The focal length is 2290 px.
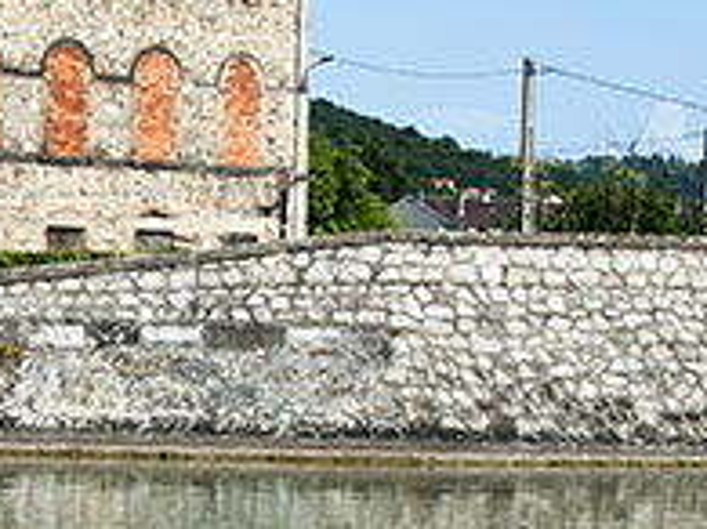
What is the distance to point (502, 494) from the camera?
27.2 metres

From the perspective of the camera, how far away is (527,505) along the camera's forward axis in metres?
25.9

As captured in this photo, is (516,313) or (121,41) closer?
(516,313)

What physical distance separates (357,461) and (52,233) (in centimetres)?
1648

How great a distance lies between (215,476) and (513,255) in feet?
23.0

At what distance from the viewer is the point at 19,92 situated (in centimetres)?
4462

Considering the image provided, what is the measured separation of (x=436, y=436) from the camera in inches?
1235

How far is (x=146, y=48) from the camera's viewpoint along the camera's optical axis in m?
46.1

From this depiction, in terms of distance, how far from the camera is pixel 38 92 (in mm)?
44805

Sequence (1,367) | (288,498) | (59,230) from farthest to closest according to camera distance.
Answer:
1. (59,230)
2. (1,367)
3. (288,498)

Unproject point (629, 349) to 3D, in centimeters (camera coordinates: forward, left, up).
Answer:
(3317, -391, -121)

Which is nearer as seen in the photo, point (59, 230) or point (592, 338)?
point (592, 338)

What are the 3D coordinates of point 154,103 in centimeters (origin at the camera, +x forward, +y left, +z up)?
(4623, 404, 328)

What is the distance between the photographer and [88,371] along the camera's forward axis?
99.8 feet

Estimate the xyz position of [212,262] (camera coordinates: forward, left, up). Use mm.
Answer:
(31565, 1952, 25)

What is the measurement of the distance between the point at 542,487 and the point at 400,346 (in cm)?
418

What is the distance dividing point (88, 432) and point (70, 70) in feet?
54.6

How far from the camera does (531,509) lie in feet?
83.5

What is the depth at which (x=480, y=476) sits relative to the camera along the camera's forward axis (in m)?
29.9

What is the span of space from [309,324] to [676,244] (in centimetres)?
594

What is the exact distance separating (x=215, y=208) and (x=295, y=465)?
707 inches

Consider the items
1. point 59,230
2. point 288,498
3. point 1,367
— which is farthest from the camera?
point 59,230
